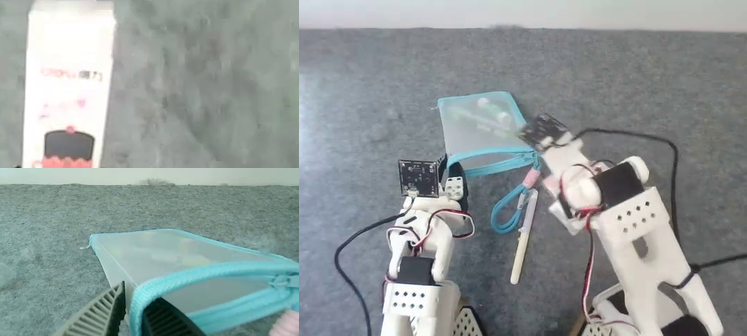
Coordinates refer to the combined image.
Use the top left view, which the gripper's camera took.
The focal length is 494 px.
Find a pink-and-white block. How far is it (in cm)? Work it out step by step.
Position in the image: (67, 107)
Edges: (23, 133), (103, 139)
Apparent span = sqrt((103 - 23)^2 + (139 - 133)^2) = 80 px
True span: about 1.8 cm
Distance = focal length * true span / apparent span = 494 * 1.8 / 80 = 11.1 cm
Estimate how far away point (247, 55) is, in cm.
23.1
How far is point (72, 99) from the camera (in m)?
0.10
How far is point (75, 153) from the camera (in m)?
0.11
